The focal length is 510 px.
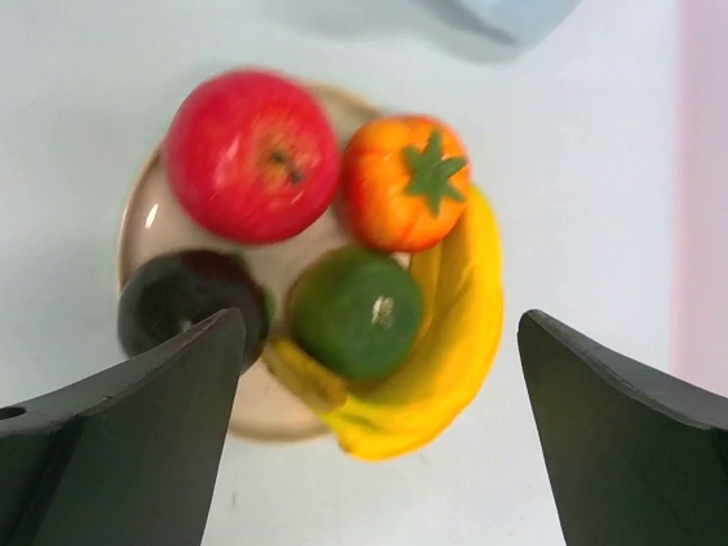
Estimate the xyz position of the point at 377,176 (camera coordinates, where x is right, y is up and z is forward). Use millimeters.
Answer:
(6, 49, 254)

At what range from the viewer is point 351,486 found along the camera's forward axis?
340 mm

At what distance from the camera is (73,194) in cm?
23.8

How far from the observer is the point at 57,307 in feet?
0.783

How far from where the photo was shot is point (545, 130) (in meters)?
0.418

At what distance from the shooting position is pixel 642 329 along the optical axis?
53.9 cm

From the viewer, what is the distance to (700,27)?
1.771ft

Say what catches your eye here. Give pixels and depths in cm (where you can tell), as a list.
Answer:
- dark maroon fruit (190, 317)
- red apple (251, 155): 20.6 cm
- orange-red fruit (404, 183): 25.6 cm
- green fruit (355, 313): 25.3 cm
- yellow banana (463, 324): 28.3 cm
- round tan plate (138, 225): 24.9 cm

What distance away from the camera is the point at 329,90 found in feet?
0.970

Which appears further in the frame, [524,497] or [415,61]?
[524,497]

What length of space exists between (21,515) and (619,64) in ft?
1.808

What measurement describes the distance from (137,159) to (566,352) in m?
0.222

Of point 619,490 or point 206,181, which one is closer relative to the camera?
point 619,490

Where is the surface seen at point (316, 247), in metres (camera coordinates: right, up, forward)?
(-0.028, 0.015, 0.302)

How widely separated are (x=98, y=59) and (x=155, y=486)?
0.217 metres

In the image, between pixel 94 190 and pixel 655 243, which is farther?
pixel 655 243

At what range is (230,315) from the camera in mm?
142

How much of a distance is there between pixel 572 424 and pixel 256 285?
162 millimetres
